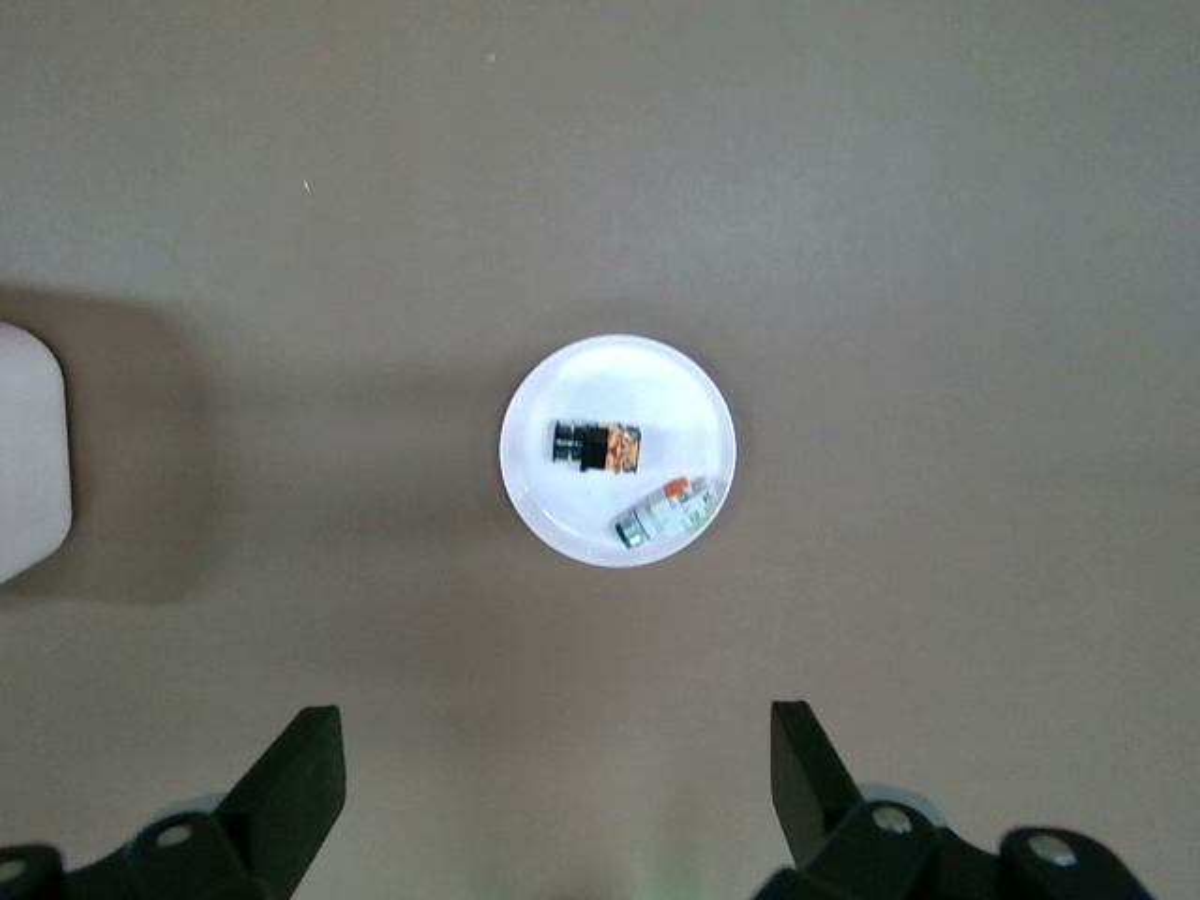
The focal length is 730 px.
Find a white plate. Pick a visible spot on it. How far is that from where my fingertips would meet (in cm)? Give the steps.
Where the fingertips would meet: at (556, 717), depth ≈ 16.4 cm
White plate: at (627, 379), depth ≈ 56.7 cm
Ahead = object depth - fingertip depth = 56.7 - 16.4 = 40.3 cm
Right of the fingertips ≈ 2.9 cm
Down from the fingertips ≈ -11.7 cm
Distance = √(ahead² + right² + down²) = √(40.3² + 2.9² + (-11.7)²) = 42.1 cm
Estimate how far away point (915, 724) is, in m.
0.633
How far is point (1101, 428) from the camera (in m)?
0.573
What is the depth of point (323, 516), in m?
0.603
